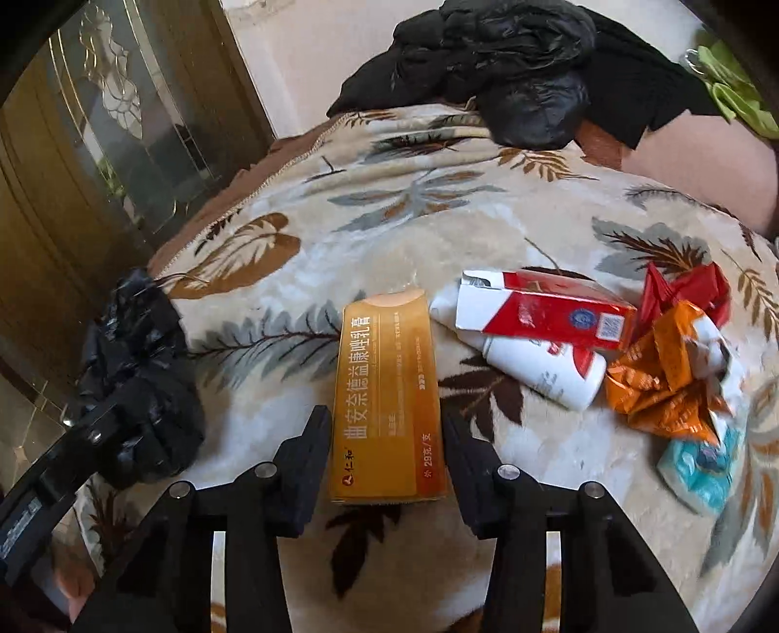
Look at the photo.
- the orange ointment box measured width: 45mm.
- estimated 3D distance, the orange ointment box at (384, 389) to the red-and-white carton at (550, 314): 80mm.
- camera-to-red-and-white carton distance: 116mm.
